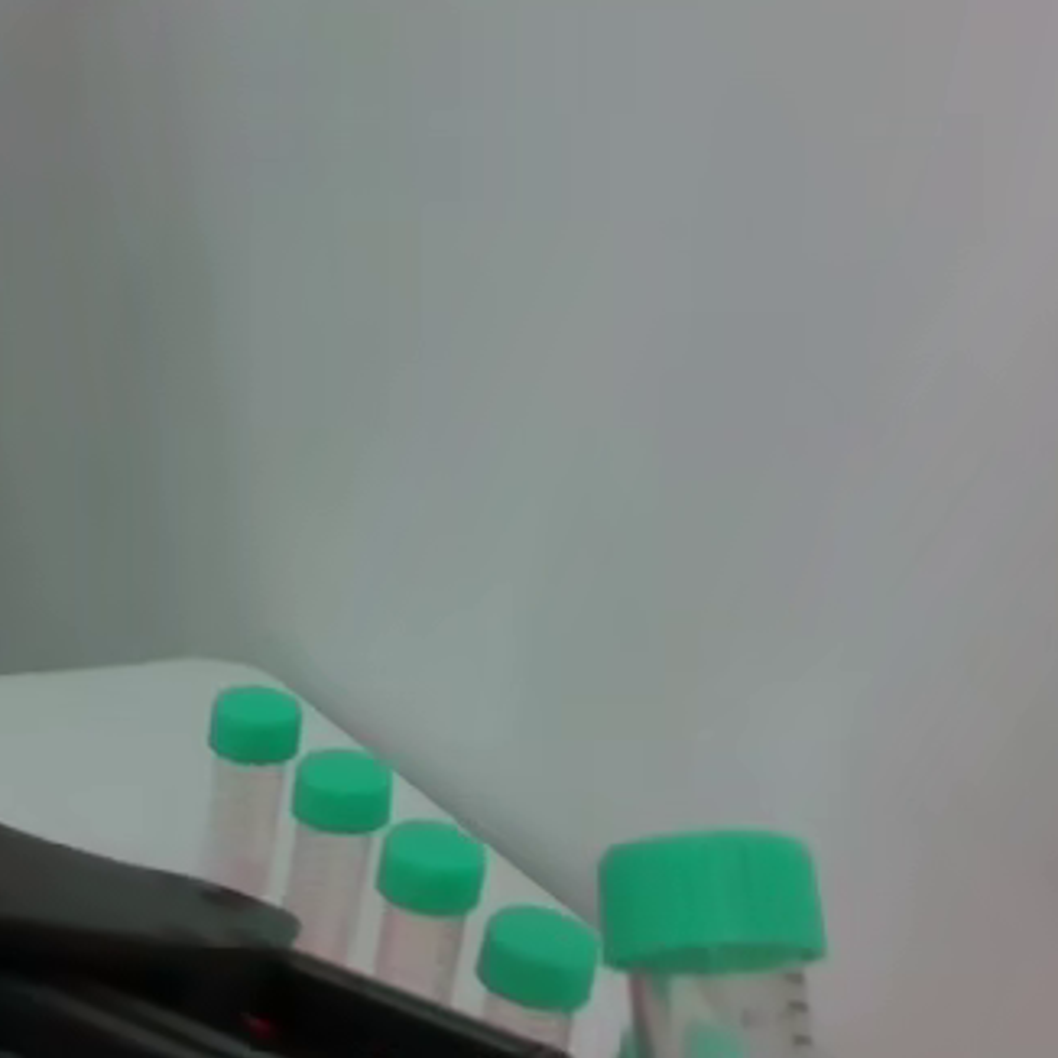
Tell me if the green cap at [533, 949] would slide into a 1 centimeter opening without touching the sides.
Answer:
no
